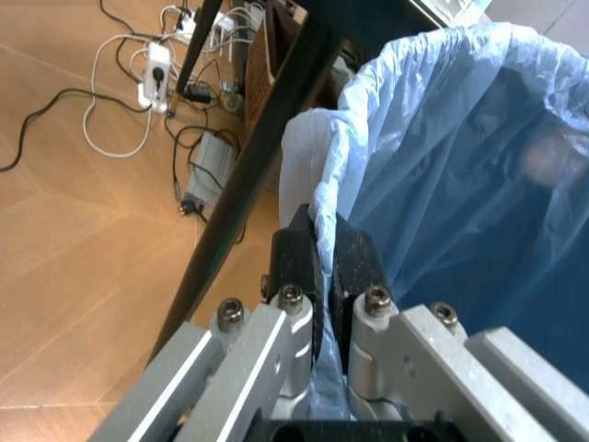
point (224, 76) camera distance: 139 cm
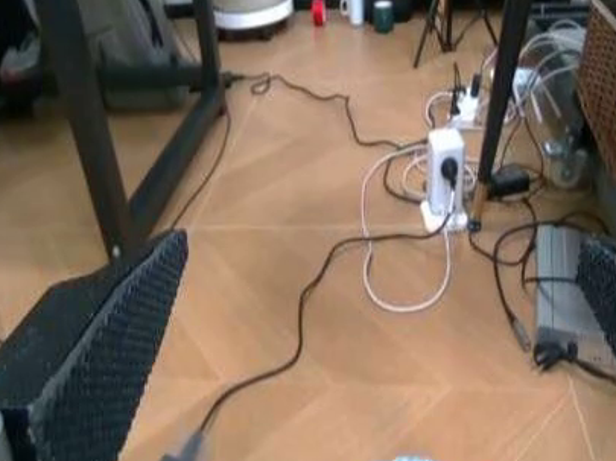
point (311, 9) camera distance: 252 cm
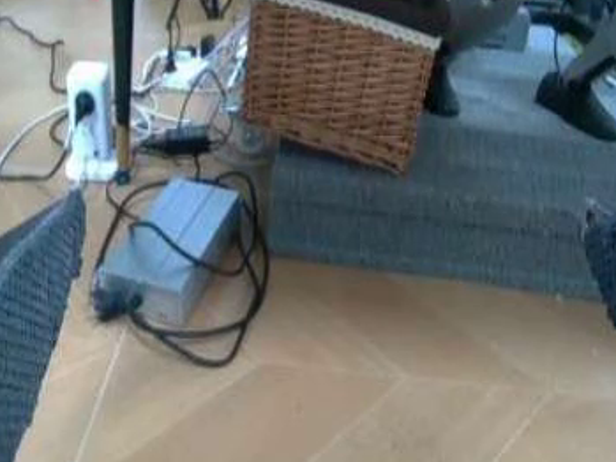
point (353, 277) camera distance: 94 cm
